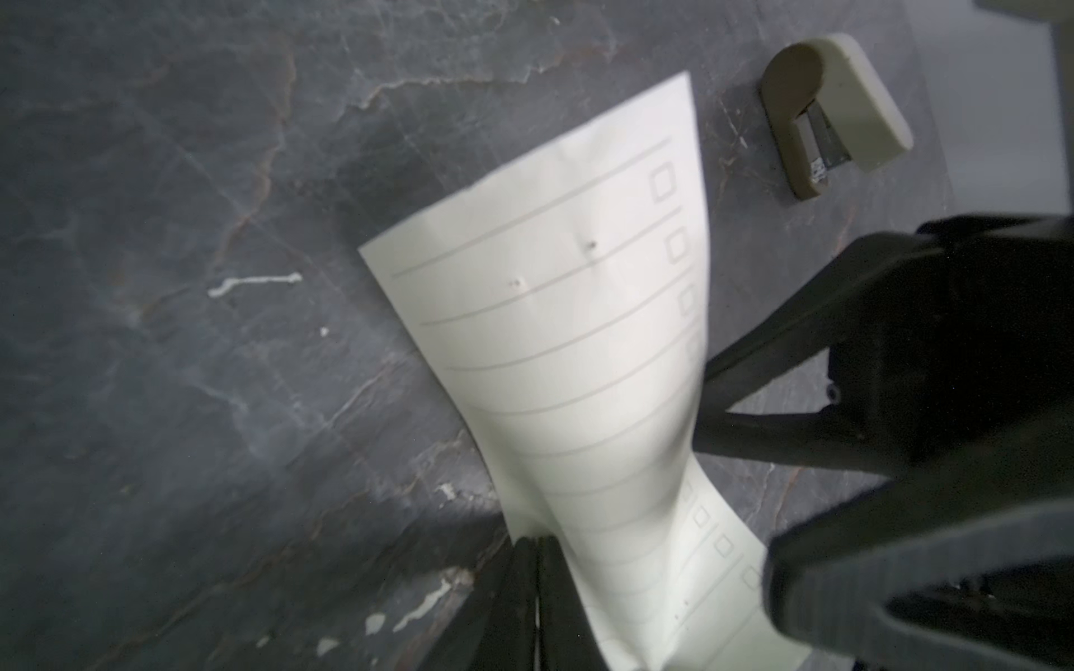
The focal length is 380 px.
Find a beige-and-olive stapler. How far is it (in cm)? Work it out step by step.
Pixel: (833, 113)
Opposite edges: (796, 43), (851, 160)
Span in the image = √((851 - 796)² + (160 - 43)²) = 129 px
Actual span ≈ 5.5 cm
Depth = focal length · actual span / span in the image = 380 · 5.5 / 129 = 16.2 cm
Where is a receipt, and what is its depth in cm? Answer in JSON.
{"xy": [542, 280], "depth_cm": 7.0}
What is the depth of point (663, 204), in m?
0.071
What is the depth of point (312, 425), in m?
0.077
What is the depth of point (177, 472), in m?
0.066
